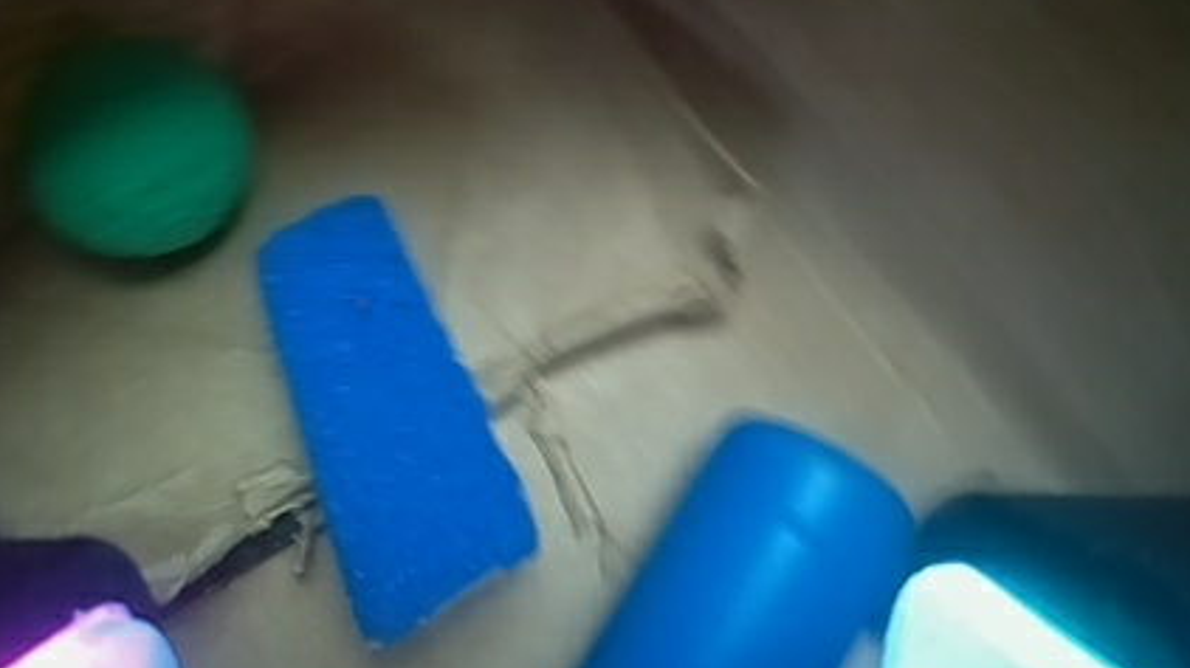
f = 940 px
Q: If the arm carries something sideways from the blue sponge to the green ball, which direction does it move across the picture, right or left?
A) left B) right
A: A
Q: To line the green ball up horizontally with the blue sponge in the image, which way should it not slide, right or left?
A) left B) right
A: A
